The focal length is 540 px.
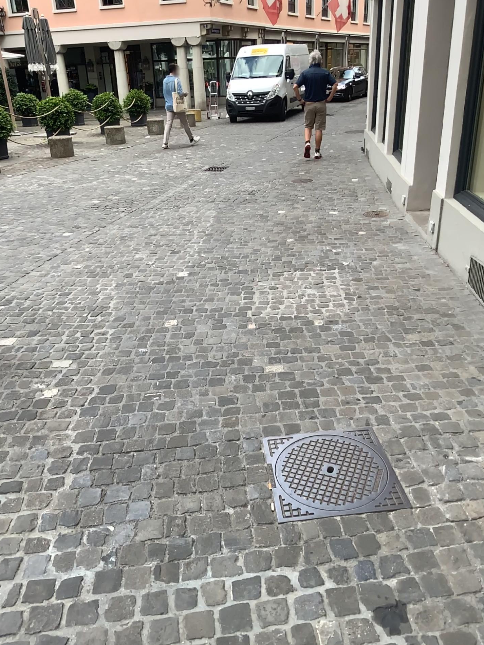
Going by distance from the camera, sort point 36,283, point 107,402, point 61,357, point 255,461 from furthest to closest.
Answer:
point 36,283 > point 61,357 > point 107,402 > point 255,461

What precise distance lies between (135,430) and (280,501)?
0.87 m

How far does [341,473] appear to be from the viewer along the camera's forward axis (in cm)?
227

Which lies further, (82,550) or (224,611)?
(82,550)

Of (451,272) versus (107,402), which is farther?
(451,272)

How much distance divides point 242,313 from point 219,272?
2.87 ft

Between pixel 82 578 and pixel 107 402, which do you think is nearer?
pixel 82 578

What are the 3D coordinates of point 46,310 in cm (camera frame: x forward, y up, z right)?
(411, 9, -149)

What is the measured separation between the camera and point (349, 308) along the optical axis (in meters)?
3.80

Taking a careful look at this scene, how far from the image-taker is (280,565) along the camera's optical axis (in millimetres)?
1879

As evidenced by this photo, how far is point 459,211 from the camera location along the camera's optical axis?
14.0 ft

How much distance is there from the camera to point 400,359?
3.11 m

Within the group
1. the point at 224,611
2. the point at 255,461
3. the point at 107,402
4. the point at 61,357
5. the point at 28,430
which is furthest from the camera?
the point at 61,357

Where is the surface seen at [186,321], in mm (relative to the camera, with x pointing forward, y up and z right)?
(3805, 8, -390)

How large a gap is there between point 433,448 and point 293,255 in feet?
9.13

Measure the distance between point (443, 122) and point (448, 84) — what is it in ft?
0.96

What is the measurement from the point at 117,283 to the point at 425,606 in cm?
353

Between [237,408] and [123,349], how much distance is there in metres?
1.05

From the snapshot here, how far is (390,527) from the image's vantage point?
2.00m

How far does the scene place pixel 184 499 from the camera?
2201 mm

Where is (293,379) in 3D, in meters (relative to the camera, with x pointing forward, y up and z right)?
(3.00, -0.32, 0.29)

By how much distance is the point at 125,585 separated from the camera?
1.84 metres

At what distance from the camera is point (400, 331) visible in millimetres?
3420
